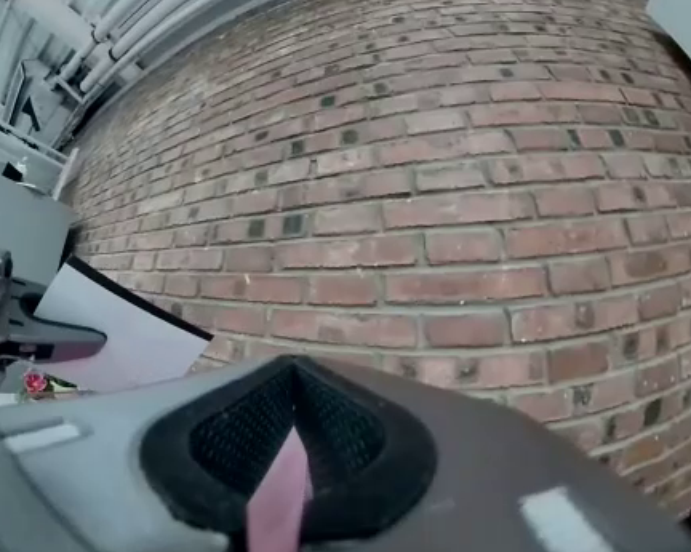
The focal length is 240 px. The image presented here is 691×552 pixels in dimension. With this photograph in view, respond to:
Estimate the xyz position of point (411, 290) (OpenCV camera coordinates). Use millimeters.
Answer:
(96, 22, 357)

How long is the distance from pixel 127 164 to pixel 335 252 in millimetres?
957

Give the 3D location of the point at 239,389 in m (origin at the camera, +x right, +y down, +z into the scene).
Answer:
(-0.034, 0.040, 0.074)

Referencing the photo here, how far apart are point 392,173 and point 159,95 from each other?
1.16m

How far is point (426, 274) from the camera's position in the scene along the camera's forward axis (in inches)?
13.99

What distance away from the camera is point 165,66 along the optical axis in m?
0.78

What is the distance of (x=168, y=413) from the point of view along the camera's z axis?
0.165 ft

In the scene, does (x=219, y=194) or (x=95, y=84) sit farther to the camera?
(x=95, y=84)

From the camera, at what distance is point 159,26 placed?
573mm

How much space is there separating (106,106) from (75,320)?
2.21 m

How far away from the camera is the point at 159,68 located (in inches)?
31.78

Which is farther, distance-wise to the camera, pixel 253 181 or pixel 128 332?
pixel 253 181

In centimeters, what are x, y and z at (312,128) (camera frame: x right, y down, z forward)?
(-5.9, -30.7, 44.4)

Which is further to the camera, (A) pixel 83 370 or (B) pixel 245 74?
(B) pixel 245 74

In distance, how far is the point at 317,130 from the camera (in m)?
0.44

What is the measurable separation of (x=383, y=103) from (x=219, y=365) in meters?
0.60

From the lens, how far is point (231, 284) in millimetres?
428

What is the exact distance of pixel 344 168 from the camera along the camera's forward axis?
41.1 cm

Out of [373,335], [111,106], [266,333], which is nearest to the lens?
[373,335]

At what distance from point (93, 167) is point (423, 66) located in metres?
1.57

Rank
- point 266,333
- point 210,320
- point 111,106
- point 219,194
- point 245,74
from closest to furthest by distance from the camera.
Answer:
point 266,333
point 210,320
point 219,194
point 245,74
point 111,106

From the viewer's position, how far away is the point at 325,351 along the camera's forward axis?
0.37 metres

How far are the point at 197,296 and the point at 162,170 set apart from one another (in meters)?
0.46
